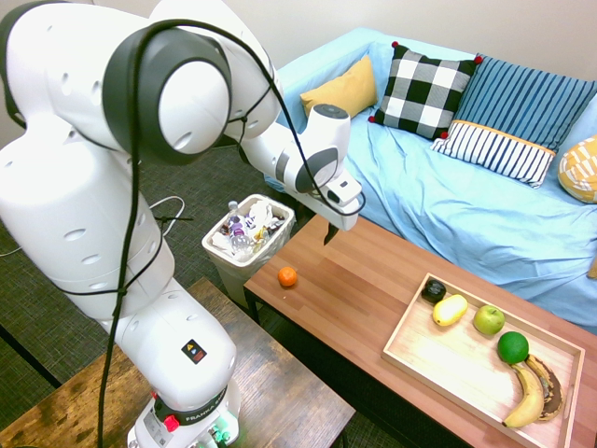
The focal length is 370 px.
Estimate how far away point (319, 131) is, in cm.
68.1
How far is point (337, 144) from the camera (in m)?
0.710
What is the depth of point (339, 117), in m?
0.693
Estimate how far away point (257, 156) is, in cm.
70.6
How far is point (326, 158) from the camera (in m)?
0.677
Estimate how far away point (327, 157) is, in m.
0.681
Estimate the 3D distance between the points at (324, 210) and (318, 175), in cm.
17.6
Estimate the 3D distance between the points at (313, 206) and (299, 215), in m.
0.082
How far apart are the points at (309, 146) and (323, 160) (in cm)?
3.6
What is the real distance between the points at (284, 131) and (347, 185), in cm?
18.0
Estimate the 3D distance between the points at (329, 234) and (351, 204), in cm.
12.3
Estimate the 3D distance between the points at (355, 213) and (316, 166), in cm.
19.4
